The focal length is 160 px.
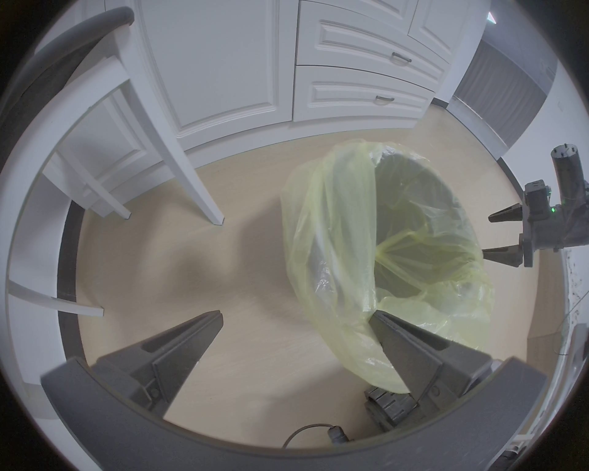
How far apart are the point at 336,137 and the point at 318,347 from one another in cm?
69.2

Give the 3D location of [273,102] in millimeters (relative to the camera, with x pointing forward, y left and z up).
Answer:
(374, 58, 384)

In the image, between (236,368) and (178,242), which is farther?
(178,242)

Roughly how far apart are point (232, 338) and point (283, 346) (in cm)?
10.8

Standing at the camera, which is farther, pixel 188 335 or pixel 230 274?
pixel 230 274

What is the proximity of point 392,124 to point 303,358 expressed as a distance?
3.277 feet

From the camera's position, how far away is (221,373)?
0.25m

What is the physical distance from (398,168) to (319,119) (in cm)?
43.9

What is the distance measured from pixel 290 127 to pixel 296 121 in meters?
0.03

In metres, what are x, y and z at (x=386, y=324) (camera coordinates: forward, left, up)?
(0.071, -0.050, -0.047)

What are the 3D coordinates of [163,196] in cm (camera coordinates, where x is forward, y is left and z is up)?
(41.5, 41.6, 12.8)

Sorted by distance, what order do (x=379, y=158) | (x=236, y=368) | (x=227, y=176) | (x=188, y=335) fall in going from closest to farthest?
(x=188, y=335) → (x=379, y=158) → (x=236, y=368) → (x=227, y=176)

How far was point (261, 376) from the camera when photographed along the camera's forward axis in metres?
0.26

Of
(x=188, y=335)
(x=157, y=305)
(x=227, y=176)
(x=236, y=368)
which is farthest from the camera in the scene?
(x=227, y=176)

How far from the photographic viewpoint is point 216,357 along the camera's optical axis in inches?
10.50

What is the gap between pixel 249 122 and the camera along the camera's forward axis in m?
0.40

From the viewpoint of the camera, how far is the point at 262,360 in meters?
0.27

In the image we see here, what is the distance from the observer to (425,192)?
0.607ft

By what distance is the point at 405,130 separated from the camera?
0.66 metres

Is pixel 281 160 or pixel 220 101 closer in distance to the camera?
pixel 220 101

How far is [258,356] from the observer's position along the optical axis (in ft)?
0.90

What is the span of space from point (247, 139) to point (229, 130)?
0.07 metres

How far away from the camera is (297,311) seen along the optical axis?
318 mm
